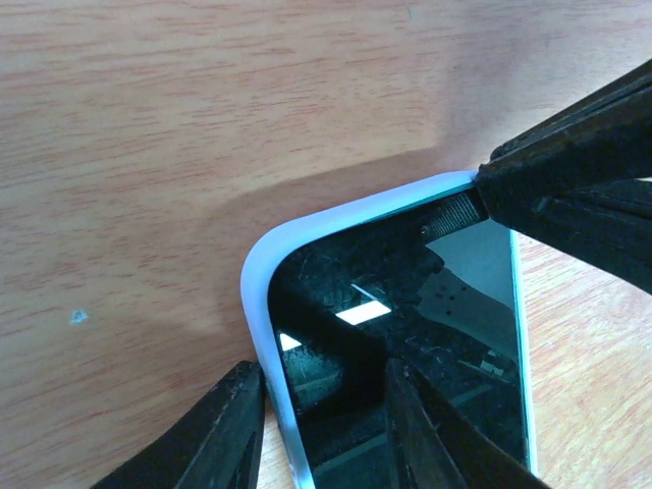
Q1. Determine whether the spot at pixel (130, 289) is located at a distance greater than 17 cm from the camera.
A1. Nope

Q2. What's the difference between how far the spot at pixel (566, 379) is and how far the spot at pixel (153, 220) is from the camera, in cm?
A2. Around 6.8 cm

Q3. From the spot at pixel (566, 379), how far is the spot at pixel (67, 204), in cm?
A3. Around 17.0 cm

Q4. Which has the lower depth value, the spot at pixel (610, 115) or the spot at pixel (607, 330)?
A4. The spot at pixel (610, 115)

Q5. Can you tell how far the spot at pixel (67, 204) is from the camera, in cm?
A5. Around 7.5 cm

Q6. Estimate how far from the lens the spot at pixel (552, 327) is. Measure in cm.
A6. Around 14.1 cm

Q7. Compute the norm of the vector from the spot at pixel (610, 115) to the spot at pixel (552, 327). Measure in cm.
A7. Around 9.8 cm

